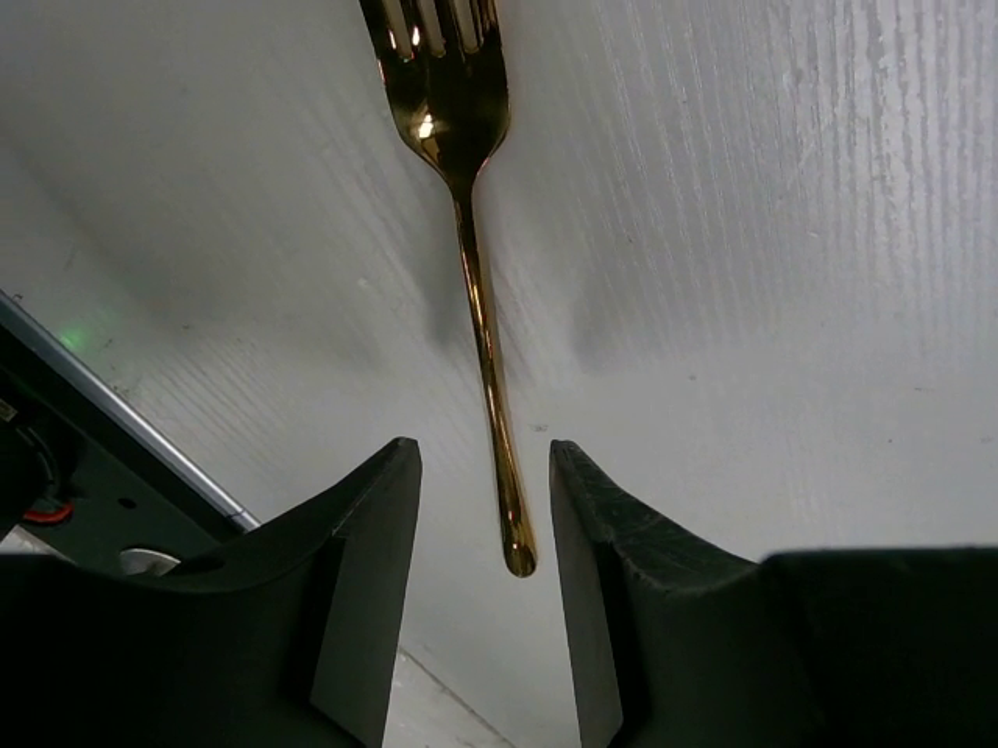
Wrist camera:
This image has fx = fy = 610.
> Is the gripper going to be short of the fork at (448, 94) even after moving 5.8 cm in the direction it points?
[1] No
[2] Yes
1
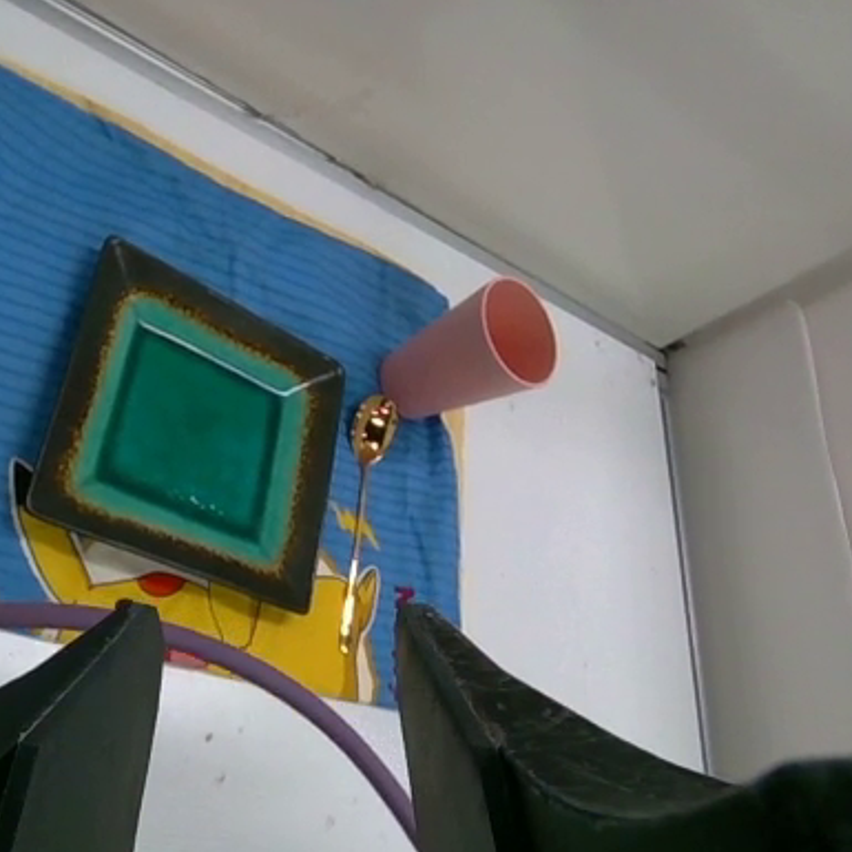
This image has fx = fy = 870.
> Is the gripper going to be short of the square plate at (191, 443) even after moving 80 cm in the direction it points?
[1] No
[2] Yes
1
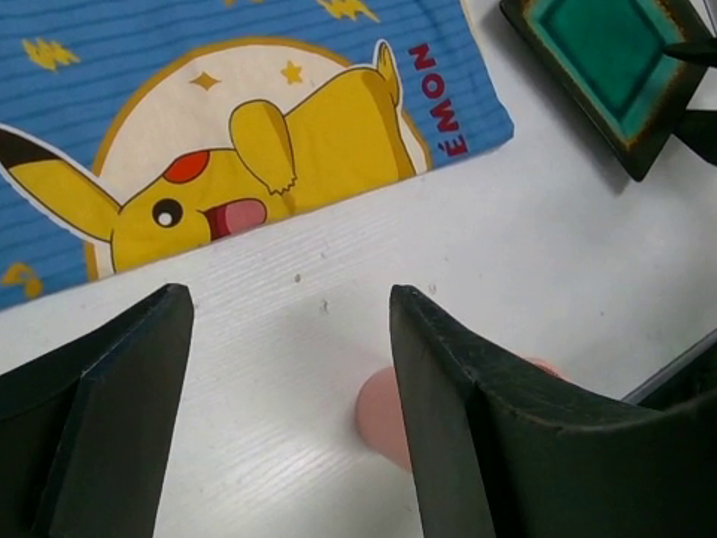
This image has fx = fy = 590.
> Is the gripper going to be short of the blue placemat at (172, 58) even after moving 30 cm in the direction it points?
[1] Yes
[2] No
2
